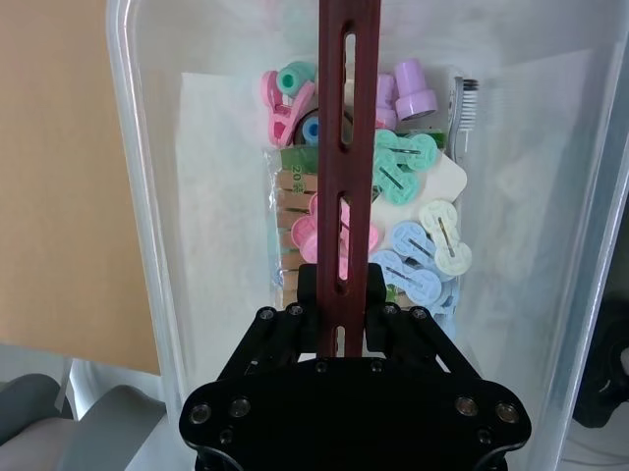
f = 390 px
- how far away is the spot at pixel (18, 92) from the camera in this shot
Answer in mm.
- Close to 372 millimetres.
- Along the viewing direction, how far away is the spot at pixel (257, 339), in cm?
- 14.4 centimetres or so.
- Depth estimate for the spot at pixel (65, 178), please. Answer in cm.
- Somewhere near 39.0 centimetres.
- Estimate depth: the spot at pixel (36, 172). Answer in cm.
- That's 39.4 centimetres.
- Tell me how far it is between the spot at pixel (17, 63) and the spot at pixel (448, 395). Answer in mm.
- Roughly 459 millimetres.
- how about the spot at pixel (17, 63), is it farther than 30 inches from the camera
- No
